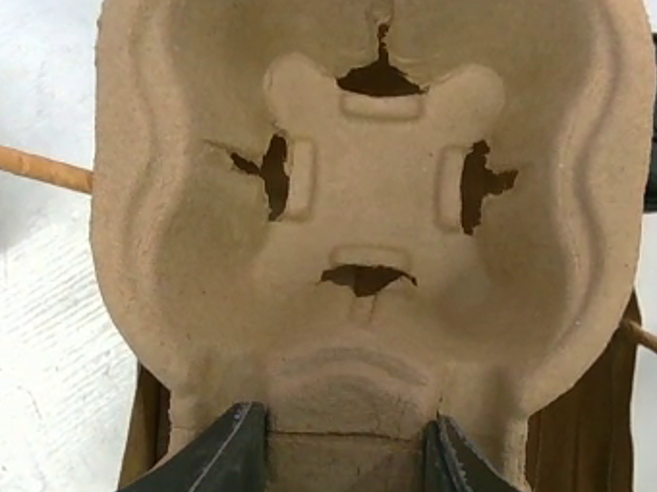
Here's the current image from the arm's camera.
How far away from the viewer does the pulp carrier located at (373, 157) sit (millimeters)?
180mm
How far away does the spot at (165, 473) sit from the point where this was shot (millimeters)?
104mm
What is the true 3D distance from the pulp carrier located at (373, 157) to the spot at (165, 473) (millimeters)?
98mm
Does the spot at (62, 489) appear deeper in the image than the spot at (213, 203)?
Yes
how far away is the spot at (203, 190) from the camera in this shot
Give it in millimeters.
158mm
